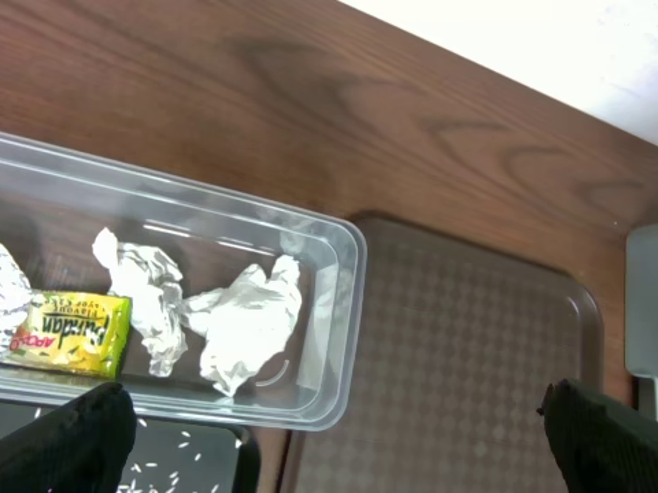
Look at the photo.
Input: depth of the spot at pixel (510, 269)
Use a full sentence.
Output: The depth of the spot at pixel (510, 269) is 44.4 cm.
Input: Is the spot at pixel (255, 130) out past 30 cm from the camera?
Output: Yes
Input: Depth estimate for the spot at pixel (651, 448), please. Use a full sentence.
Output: As far as I can tell, the spot at pixel (651, 448) is 6.5 cm from the camera.
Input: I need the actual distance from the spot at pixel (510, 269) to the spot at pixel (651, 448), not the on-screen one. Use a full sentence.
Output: Measured in 3D, the distance from the spot at pixel (510, 269) to the spot at pixel (651, 448) is 40.2 cm.
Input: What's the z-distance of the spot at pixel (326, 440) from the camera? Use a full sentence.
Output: The range from the camera to the spot at pixel (326, 440) is 35.6 cm.
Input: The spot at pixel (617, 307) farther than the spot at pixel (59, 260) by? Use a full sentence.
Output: The spot at pixel (617, 307) is more remote from the camera than the spot at pixel (59, 260) by 15.7 cm.
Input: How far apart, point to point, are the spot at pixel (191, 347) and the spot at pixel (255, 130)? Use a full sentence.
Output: The estimated distance from the spot at pixel (255, 130) to the spot at pixel (191, 347) is 19.3 cm.
